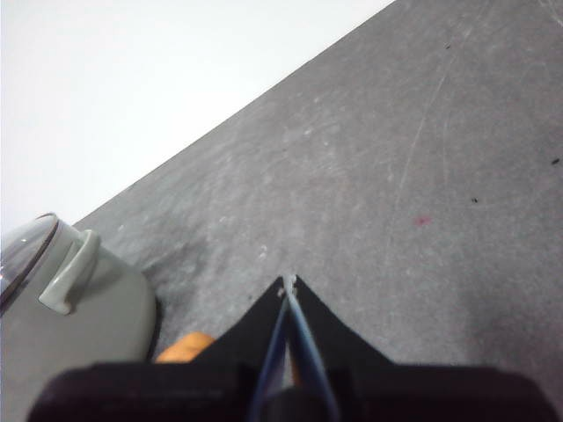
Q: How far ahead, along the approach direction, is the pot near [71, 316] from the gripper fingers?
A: 0.141m
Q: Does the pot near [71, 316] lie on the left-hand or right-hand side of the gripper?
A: left
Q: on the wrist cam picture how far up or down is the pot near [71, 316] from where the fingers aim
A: 0.116m down
